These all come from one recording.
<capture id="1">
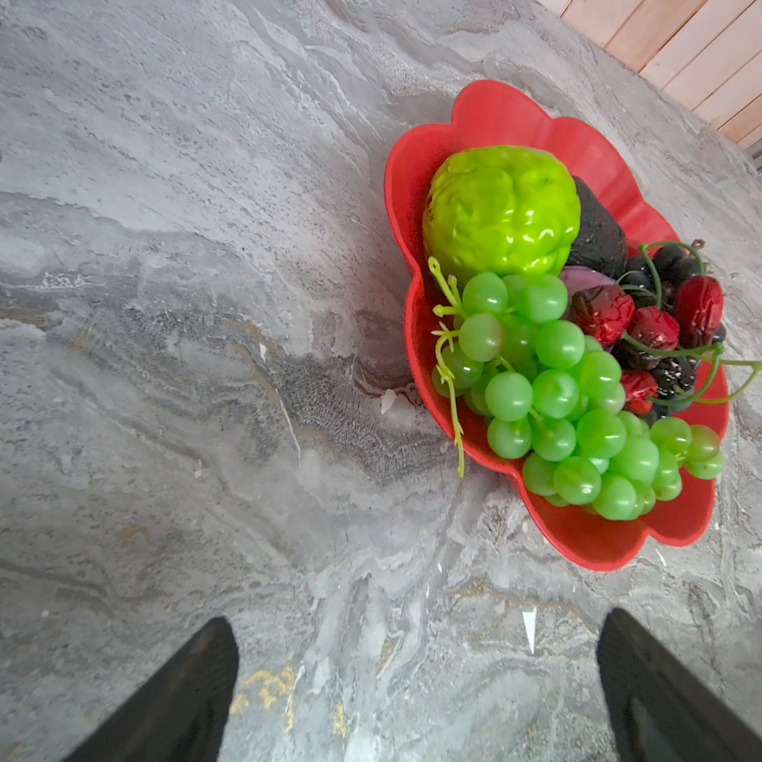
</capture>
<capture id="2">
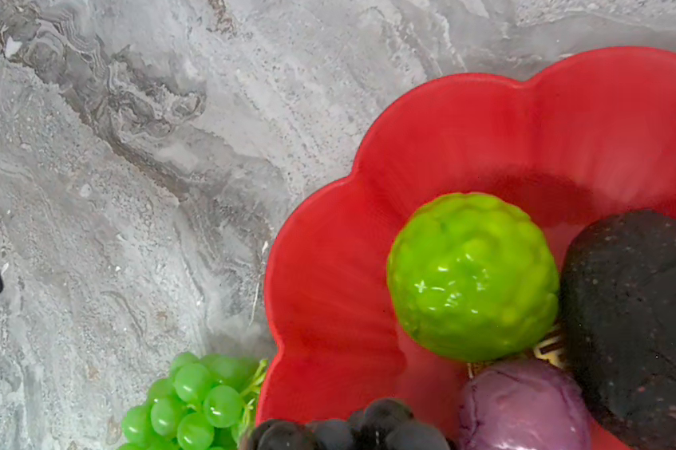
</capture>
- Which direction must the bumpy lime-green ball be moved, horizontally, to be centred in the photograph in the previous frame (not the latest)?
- Left.
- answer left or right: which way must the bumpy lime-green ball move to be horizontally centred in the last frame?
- Left.
